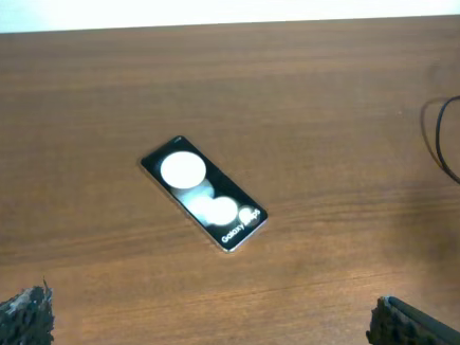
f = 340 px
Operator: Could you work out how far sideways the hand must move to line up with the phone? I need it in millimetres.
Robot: right by 6 mm
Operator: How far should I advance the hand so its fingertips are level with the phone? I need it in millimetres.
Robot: ~284 mm
